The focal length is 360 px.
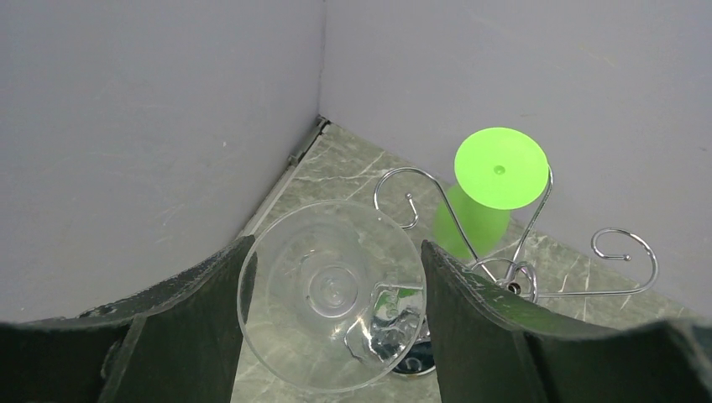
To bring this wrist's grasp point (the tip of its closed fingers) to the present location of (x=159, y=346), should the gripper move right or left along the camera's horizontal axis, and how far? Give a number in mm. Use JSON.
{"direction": "left", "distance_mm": 33}

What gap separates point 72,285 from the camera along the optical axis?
0.317m

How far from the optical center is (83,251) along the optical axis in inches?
12.16

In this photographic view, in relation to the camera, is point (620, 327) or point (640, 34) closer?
point (640, 34)

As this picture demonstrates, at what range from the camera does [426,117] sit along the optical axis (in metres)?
0.583

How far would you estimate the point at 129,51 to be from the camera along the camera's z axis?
0.842ft

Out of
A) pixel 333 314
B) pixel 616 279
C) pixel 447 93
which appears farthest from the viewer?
pixel 616 279

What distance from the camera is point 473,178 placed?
0.295 m

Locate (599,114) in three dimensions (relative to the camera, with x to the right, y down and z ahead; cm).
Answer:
(29.7, -10.8, 43.6)

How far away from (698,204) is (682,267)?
154 millimetres

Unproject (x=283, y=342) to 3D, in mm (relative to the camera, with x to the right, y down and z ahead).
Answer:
(-24, 47, 123)

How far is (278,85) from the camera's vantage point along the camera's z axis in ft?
1.642

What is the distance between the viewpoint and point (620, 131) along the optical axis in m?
0.440

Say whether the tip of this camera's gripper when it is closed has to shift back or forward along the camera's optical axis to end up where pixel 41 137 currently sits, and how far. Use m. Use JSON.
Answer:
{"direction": "forward", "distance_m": 0.078}

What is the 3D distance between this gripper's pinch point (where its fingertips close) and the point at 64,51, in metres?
0.211

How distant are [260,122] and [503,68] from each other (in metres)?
0.328

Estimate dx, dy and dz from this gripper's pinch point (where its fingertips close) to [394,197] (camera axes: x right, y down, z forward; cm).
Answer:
(7.7, -2.8, 50.5)

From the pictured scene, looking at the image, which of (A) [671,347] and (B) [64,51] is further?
(B) [64,51]

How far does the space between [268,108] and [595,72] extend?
0.405 meters

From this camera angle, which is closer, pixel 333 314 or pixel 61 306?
pixel 333 314

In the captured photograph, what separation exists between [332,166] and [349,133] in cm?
8.2

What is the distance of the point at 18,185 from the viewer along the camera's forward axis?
0.751ft

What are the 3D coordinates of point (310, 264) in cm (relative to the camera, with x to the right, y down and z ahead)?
(-1.6, 2.2, 13.1)

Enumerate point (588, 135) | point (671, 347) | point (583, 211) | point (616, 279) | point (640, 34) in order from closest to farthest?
point (671, 347) < point (640, 34) < point (588, 135) < point (583, 211) < point (616, 279)

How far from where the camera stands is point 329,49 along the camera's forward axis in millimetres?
573

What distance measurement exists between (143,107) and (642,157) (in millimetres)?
558

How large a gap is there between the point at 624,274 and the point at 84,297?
795 millimetres
